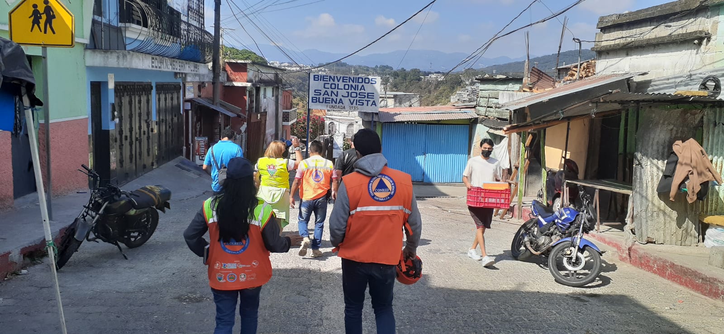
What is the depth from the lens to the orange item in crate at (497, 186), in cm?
717.6
